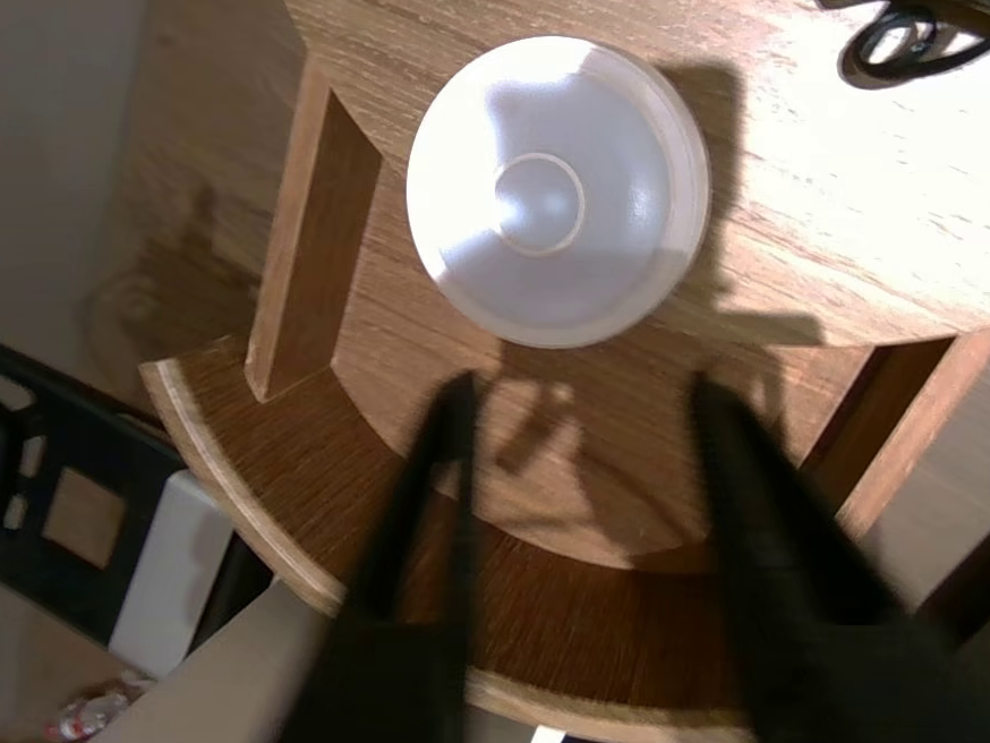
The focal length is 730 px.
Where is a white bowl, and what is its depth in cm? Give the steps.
Pixel: (560, 156)
Endpoints: (407, 191), (708, 191)
Apparent size = 708 - 407 = 301 px
Real size ≈ 7.8 cm
Distance = focal length × real size / apparent size = 730 × 7.8 / 301 = 18.9 cm
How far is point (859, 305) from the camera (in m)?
0.227
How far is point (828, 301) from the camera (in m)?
0.229
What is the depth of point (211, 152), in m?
1.058
